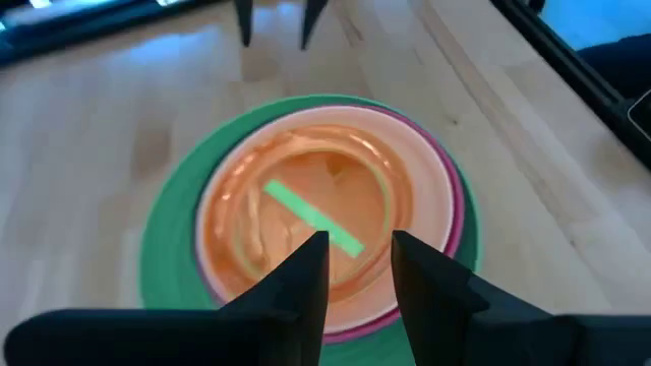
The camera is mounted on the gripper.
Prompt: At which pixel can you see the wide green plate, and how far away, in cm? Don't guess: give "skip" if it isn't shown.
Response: (x=168, y=254), 25.5cm

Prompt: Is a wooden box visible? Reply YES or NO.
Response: NO

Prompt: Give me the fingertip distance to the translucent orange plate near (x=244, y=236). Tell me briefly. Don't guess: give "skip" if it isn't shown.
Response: approx 15.6cm

